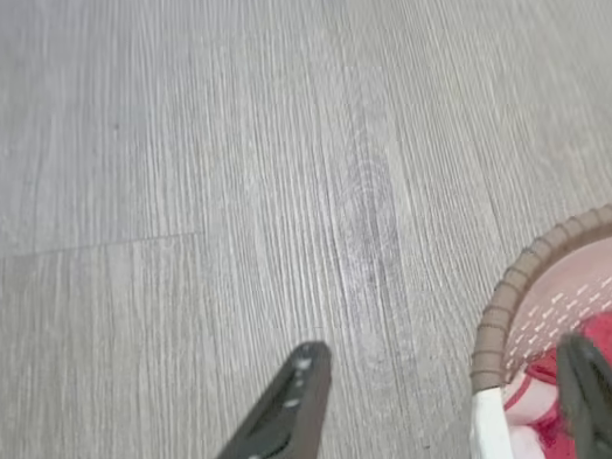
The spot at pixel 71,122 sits 44.0 cm from the camera.
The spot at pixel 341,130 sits 42.4 cm from the camera.
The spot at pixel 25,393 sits 35.6 cm from the camera.
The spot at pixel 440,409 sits 32.1 cm from the camera.
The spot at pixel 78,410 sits 34.8 cm from the camera.
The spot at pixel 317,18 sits 47.5 cm from the camera.
